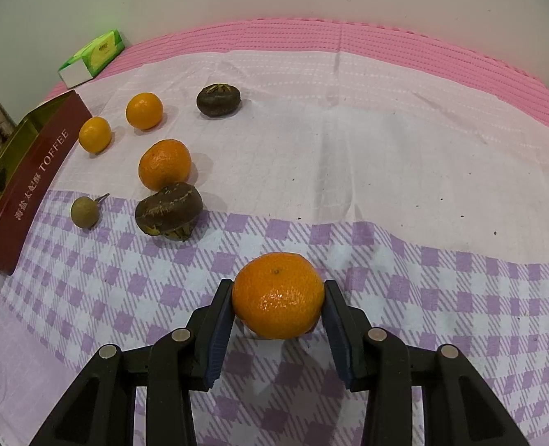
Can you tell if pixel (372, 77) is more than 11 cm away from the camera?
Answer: yes
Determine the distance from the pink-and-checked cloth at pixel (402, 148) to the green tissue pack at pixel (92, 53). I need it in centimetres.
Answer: 54.6 cm
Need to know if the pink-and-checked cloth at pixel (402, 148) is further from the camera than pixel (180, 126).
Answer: no
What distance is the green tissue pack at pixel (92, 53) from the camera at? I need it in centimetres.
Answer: 31.0 cm
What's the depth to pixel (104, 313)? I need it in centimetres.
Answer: 12.9 cm
